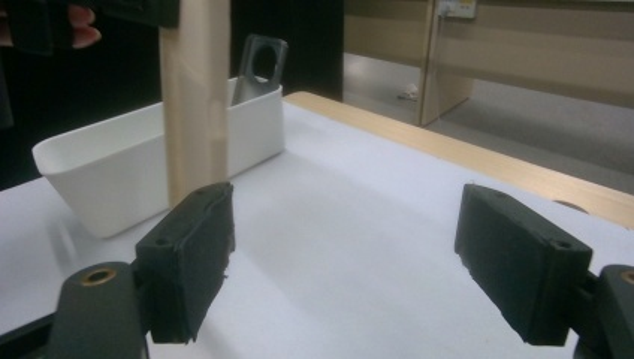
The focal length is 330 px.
i need the depth for the point at column 332, row 74
=> It's roughly 151.0 cm from the lens.
Need depth of the point at column 184, row 240 from the camera.
=> Depth: 6.7 cm.
How far does the point at column 352, row 59 lie from the point of view of this shot?
=> Roughly 306.3 cm from the viewpoint.
What depth would a depth sensor at the camera report for the point at column 199, row 267?
=> The point at column 199, row 267 sits about 7.4 cm away.
Can you tell if the point at column 241, row 271 is closer to the camera than the point at column 540, row 308?
=> No.
What's the z-distance of the point at column 269, row 225 from the camera?
=> It's 35.3 cm away.
